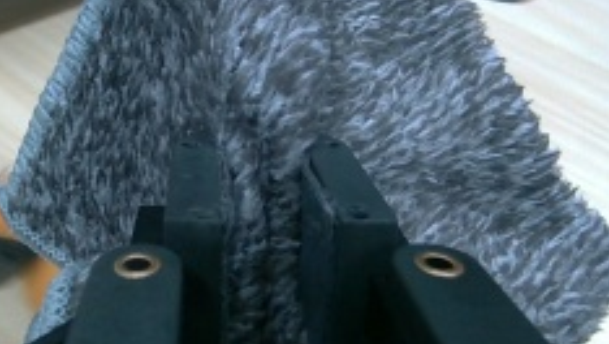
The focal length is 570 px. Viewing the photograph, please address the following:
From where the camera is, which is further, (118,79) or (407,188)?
(407,188)

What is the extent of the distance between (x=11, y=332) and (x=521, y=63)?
307 millimetres

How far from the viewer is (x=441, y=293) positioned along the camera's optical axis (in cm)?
7.0

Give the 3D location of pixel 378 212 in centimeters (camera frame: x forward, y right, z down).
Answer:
(8.1, 1.0, 0.5)

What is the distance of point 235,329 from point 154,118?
0.133 ft

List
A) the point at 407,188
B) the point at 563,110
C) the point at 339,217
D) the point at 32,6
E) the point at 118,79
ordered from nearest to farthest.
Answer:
the point at 339,217 < the point at 118,79 < the point at 407,188 < the point at 32,6 < the point at 563,110

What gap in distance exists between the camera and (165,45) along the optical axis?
0.329 ft

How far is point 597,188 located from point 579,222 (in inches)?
7.02

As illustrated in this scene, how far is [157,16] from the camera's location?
99mm

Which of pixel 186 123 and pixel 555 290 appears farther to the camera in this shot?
pixel 555 290

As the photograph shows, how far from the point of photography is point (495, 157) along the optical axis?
14.2 cm

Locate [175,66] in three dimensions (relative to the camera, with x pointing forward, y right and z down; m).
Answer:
(0.101, -0.024, -0.019)

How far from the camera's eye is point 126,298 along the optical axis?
64 mm

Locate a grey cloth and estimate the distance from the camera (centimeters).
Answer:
(308, 32), 10.4 centimeters

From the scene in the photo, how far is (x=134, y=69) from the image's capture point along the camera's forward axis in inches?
3.95

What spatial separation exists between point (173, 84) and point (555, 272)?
101mm

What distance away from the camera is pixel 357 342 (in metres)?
0.083

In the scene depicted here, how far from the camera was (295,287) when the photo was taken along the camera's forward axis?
97 millimetres
